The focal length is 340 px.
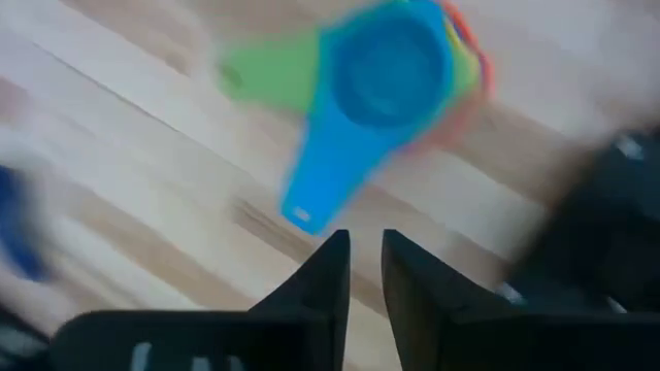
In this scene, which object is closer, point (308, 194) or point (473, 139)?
point (308, 194)

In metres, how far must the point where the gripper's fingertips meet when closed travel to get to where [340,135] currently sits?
0.080

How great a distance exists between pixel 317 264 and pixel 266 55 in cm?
14.6

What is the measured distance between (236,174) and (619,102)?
26.1 cm

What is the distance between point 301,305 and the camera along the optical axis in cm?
6.1

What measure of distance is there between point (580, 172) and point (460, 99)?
87mm

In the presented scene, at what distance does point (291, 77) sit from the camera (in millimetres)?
180

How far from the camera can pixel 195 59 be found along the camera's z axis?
258 mm

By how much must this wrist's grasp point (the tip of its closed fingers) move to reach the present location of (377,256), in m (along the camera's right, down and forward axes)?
(0.022, 0.032, 0.143)

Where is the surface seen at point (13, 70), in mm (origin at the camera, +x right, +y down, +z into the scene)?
(-292, -108, 303)

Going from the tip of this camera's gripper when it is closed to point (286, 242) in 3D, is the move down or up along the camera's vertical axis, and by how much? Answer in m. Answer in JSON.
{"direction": "down", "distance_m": 0.025}

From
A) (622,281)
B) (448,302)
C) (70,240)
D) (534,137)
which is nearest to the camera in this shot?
(448,302)

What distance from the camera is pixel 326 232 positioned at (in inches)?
10.17

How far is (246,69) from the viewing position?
194mm

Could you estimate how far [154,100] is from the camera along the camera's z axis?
27.4 centimetres

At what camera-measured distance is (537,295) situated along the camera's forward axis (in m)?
0.200

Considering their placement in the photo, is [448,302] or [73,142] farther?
[73,142]

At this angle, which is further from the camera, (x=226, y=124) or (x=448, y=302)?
(x=226, y=124)

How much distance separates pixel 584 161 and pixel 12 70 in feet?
1.536

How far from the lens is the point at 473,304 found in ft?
0.200

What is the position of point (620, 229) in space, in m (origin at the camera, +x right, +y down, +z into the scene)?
(0.157, 0.022, 0.182)

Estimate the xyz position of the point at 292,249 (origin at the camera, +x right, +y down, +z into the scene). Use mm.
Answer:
(-34, 49, 269)

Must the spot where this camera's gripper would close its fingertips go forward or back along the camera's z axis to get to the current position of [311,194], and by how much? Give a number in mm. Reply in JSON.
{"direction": "forward", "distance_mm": 83}

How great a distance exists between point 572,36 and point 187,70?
26.5 cm

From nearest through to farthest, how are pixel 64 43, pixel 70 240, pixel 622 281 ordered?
1. pixel 622 281
2. pixel 64 43
3. pixel 70 240

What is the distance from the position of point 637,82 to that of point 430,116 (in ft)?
0.445

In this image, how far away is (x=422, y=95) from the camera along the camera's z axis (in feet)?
0.539
